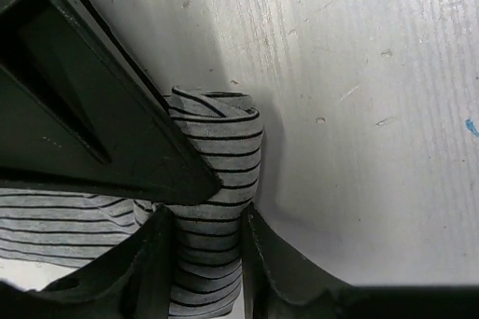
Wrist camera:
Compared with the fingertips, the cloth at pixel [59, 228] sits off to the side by 0.08 m left.
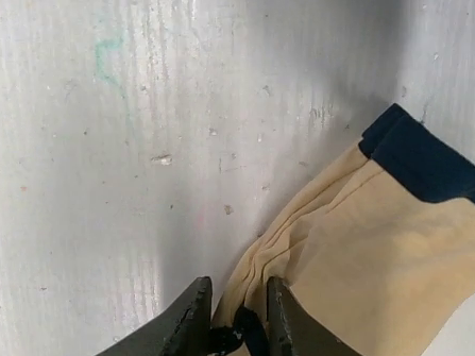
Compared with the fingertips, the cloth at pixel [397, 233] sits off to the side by 0.05 m right.
